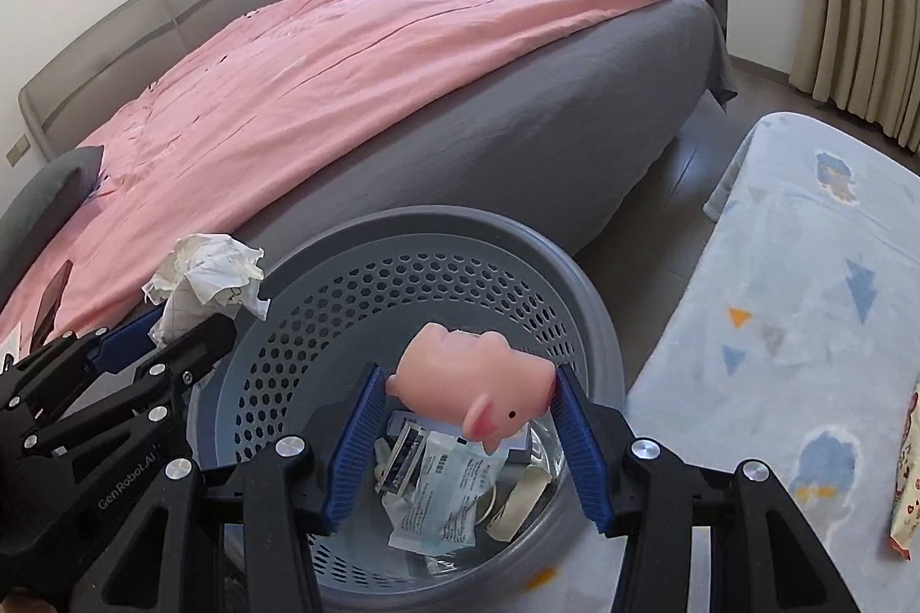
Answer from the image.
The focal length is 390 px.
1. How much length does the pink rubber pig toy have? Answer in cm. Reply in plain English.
Along its longest axis, the pink rubber pig toy measures 4.3 cm.
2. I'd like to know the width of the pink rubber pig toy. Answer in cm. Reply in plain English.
A gripper closing on the pink rubber pig toy needs an opening of about 2.9 cm.
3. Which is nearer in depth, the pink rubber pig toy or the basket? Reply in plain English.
Between the pink rubber pig toy and the basket, the one that comes first in depth is the pink rubber pig toy.
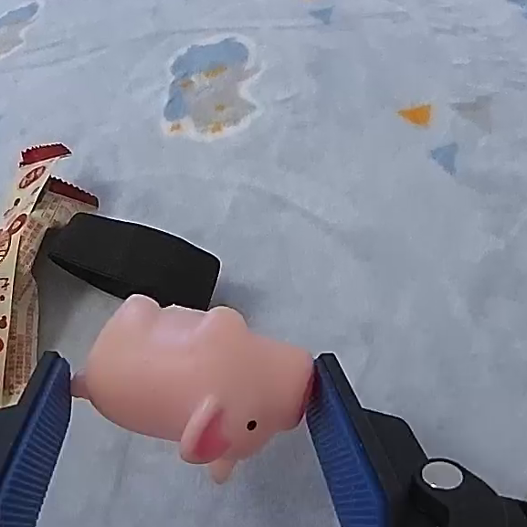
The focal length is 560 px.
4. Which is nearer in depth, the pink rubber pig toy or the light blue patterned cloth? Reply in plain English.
Between the pink rubber pig toy and the light blue patterned cloth, the one that comes first in depth is the pink rubber pig toy.
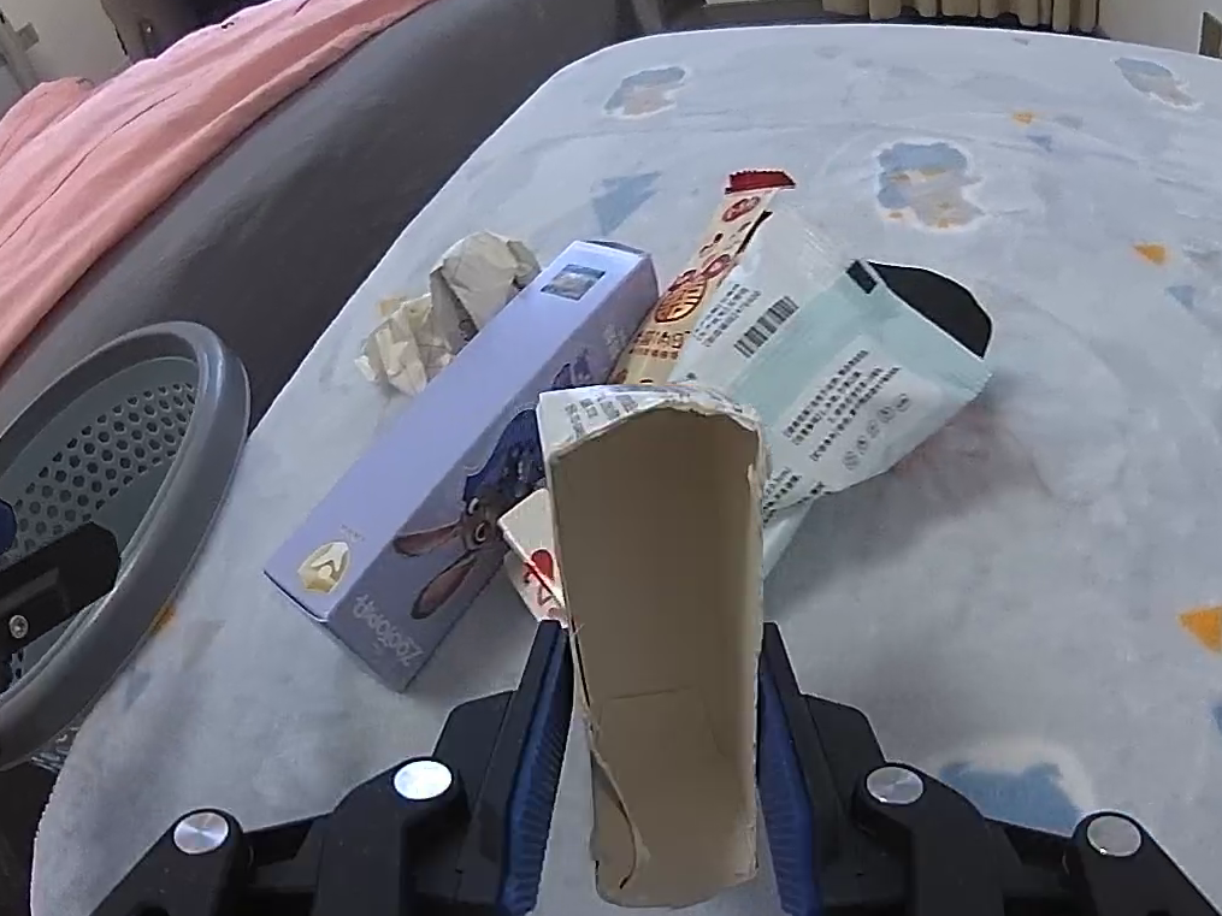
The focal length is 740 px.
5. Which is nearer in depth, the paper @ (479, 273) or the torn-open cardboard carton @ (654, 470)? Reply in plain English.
Between the paper @ (479, 273) and the torn-open cardboard carton @ (654, 470), the one that comes first in depth is the torn-open cardboard carton.
